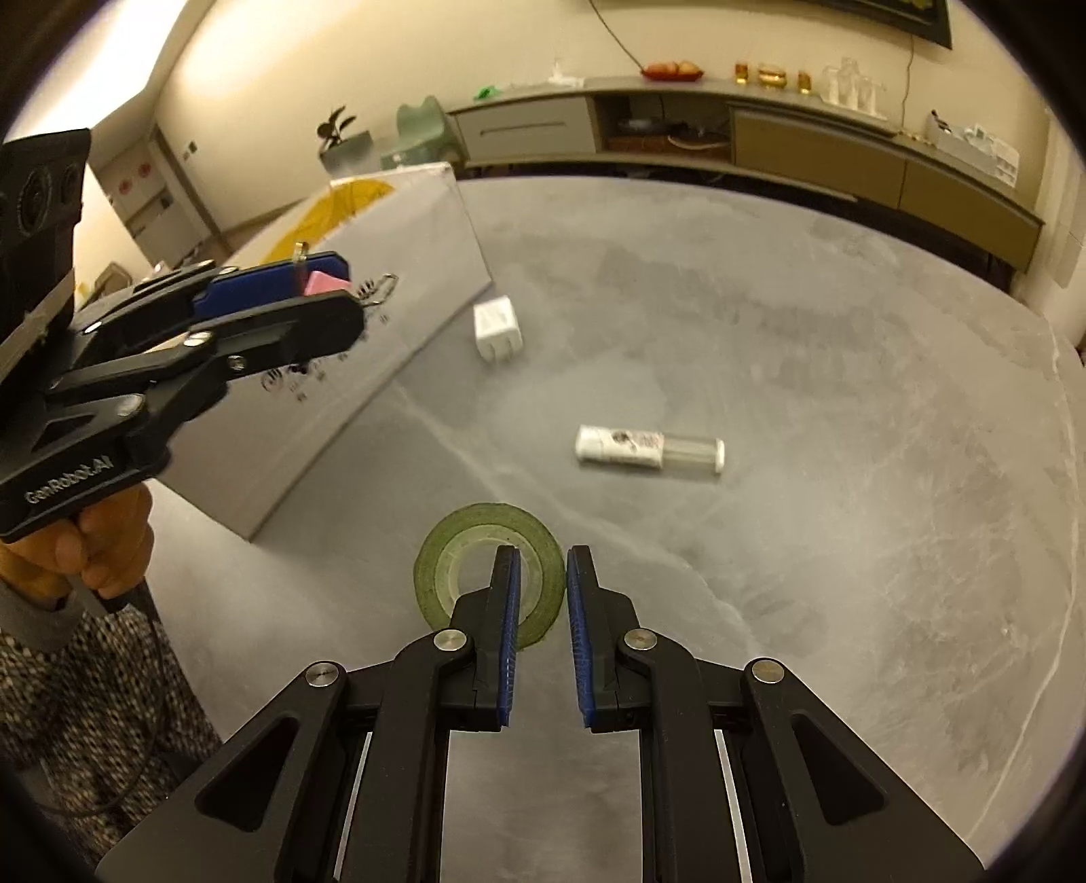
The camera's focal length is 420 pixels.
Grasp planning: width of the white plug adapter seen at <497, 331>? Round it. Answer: 3cm
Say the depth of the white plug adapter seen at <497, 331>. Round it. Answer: 28cm
